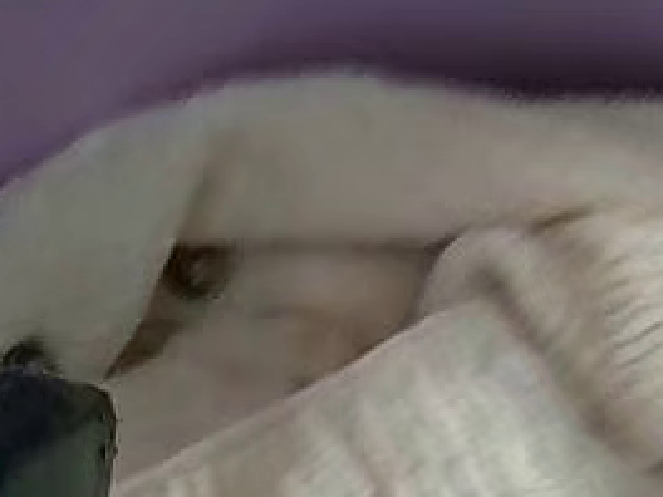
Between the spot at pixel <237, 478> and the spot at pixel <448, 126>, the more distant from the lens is the spot at pixel <448, 126>.
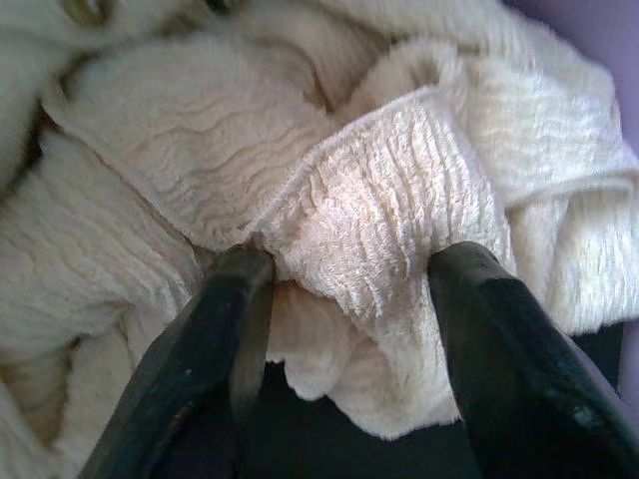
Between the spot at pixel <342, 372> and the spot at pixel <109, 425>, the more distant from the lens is the spot at pixel <342, 372>.
